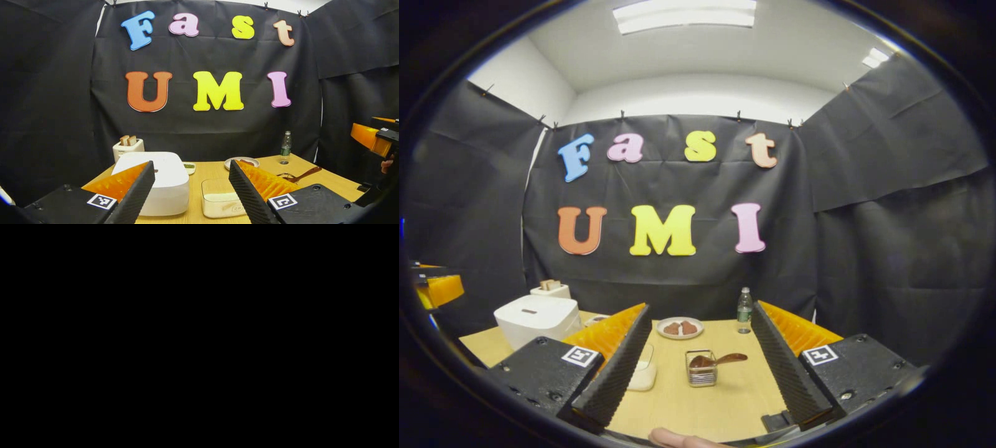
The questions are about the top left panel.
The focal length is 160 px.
Between the toaster at (128, 146) and the surface at (229, 121), the nearer to the camera turns out to be the toaster at (128, 146).
Going straight from the toaster at (128, 146) to the surface at (229, 12) covers 1.31 m.
The camera is separated from the surface at (100, 78) by 0.94 m.
